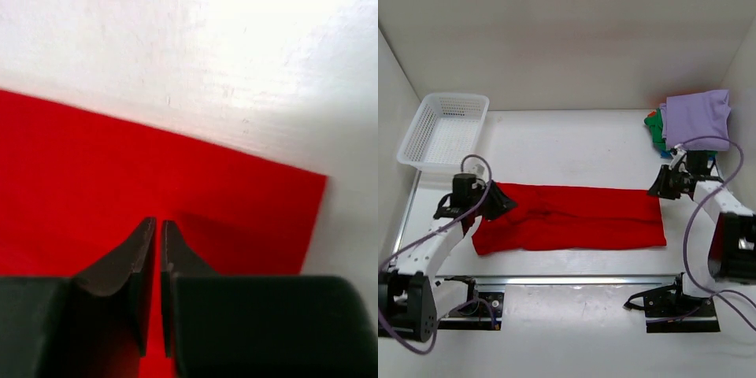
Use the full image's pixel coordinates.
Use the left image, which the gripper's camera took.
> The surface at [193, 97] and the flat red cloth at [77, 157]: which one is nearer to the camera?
the surface at [193, 97]
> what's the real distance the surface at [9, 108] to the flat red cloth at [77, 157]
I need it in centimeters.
around 6.6 cm
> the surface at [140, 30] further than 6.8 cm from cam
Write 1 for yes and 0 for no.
1
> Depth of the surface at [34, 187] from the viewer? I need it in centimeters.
around 22.3 cm
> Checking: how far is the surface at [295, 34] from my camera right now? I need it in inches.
around 5.0 in
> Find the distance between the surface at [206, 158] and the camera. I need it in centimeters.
around 15.7 cm
